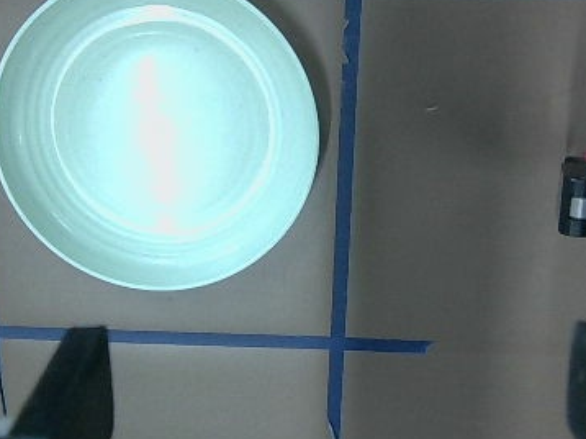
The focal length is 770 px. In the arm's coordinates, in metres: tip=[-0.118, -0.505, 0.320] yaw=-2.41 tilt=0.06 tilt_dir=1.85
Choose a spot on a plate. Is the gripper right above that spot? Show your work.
Plate: at (156, 112)
Where the gripper would land: (326, 88)
Error right in the image ≈ -0.105 m
Error up in the image ≈ -0.012 m
Image right, in the arm's axes = (cos(yaw), sin(yaw)) = (cos(-2.41), sin(-2.41)) = (-0.744, -0.668)
Image up, in the arm's axes = (-sin(yaw), cos(yaw)) = (0.668, -0.744)
Move = error right × image right + error up × image up = -0.105 × (-0.744, -0.668) + (-0.012) × (0.668, -0.744) = (0.070, 0.079) m
Goal = tip + move = (-0.118, -0.505) + (0.070, 0.079) = (-0.048, -0.426) m
Distance to move = √(0.070² + 0.079²) = 0.106 m
Lined up (within 0.02 m)? 0.106 ≥ 0.02, so no
